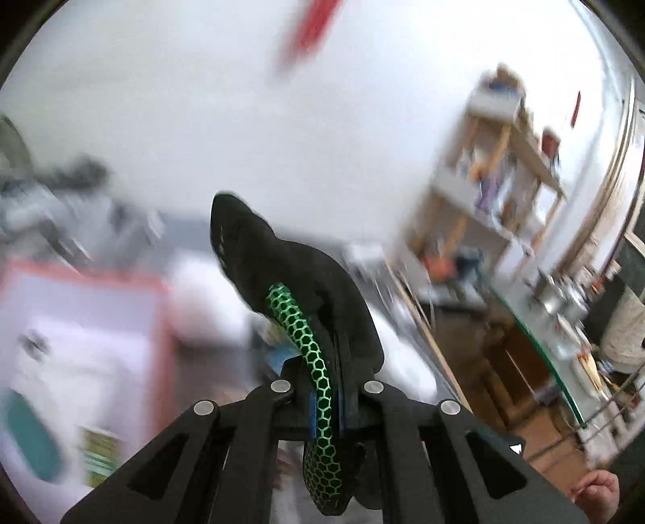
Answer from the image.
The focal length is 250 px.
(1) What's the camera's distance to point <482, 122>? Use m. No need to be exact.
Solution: Depth: 0.53 m.
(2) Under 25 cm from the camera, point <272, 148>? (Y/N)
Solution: N
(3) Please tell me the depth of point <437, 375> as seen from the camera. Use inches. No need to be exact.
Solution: I'd estimate 16 in.
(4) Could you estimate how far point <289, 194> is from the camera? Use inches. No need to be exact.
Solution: That's 22 in.
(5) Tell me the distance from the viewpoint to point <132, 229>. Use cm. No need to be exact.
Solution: It's about 39 cm away.
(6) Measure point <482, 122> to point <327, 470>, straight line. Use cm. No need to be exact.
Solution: They're about 82 cm apart.
